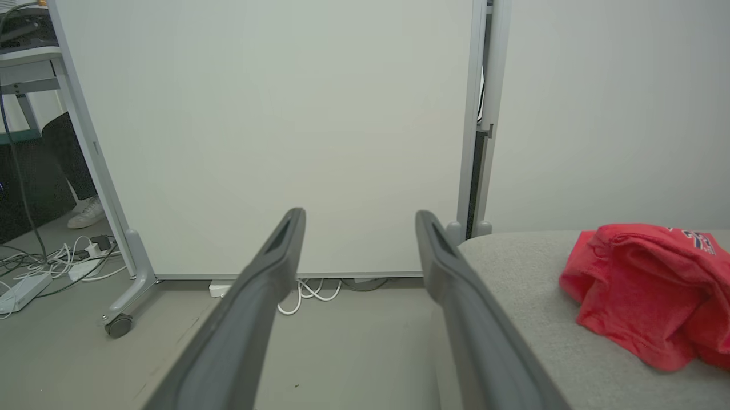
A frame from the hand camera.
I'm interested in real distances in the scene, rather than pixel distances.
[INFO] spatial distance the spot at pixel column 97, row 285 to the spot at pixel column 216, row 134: 31.5 inches
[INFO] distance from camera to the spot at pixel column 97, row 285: 38.0 inches
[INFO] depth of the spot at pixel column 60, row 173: 64.7 inches
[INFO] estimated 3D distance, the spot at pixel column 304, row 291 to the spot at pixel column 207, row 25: 30.0 inches
